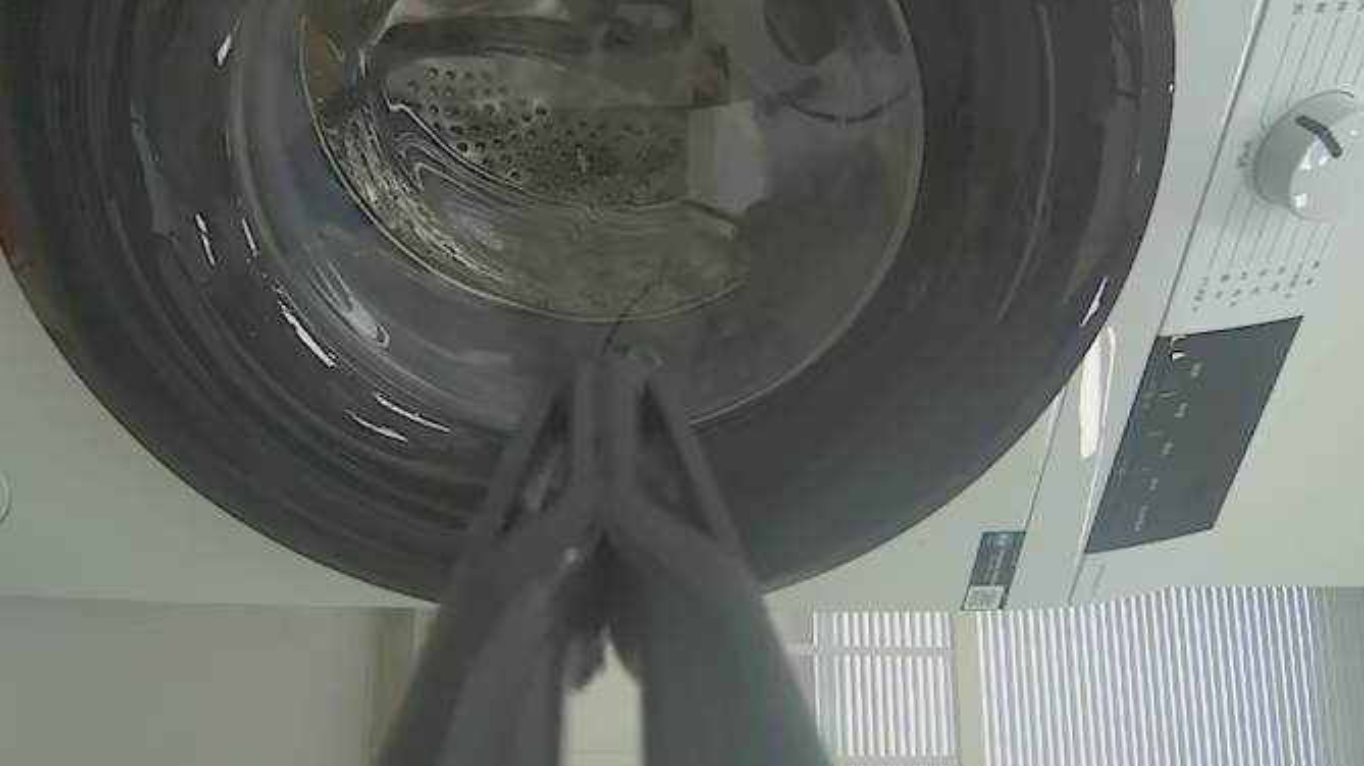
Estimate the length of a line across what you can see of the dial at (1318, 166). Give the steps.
True size ≈ 5.6 cm
Endpoints: (1291, 212), (1357, 100)
Size in the image = sqrt((1357 - 1291)^2 + (212 - 100)^2) = 130 px
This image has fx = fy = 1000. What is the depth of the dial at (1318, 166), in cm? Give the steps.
Distance = focal length * true size / size in the image = 1000 * 5.6 / 130 = 43.1 cm
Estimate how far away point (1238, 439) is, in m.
0.53
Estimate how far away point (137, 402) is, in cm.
46.5
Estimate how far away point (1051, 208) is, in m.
0.42
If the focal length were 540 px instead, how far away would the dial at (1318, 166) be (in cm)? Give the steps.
Distance = focal length * true size / size in the image = 540 * 5.6 / 130 = 23.3 cm
